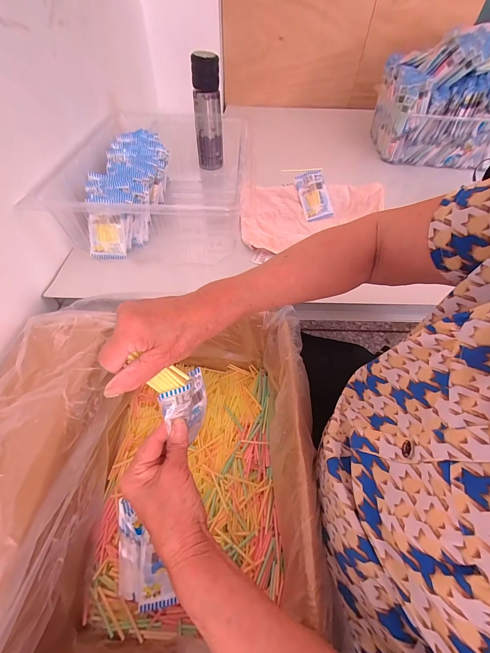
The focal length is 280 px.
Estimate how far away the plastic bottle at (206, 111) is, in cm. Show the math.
Endpoints: (204, 51), (209, 171)
Physical size: about 31.0 cm
Apparent size = sqrt((209 - 204)^2 + (171 - 51)^2) = 120 px
Depth = focal length * physical size / apparent size = 280 * 31.0 / 120 = 72.3 cm
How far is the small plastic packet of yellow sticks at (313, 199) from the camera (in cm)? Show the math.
Endpoints: (306, 171), (321, 220)
Physical size: about 11.5 cm
Apparent size = sqrt((321 - 306)^2 + (220 - 171)^2) = 51 px
Depth = focal length * physical size / apparent size = 280 * 11.5 / 51 = 63.1 cm
